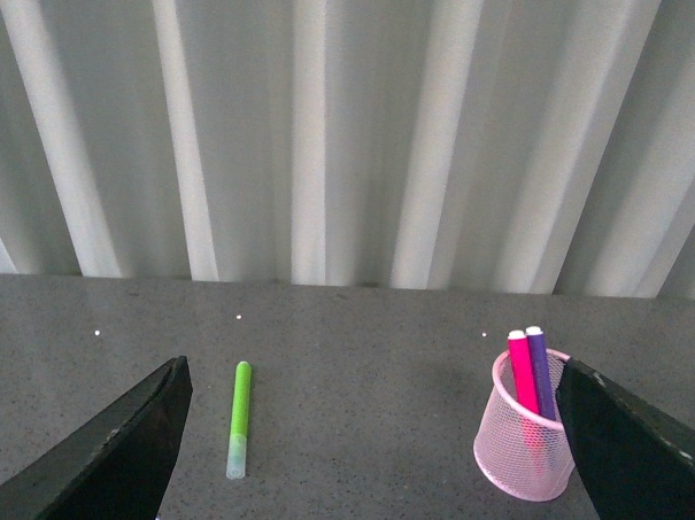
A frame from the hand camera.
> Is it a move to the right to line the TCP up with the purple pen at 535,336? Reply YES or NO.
YES
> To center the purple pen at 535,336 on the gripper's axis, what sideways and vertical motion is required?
15.9 cm to the right / 15.3 cm down
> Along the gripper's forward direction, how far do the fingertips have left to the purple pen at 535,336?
roughly 21.8 cm
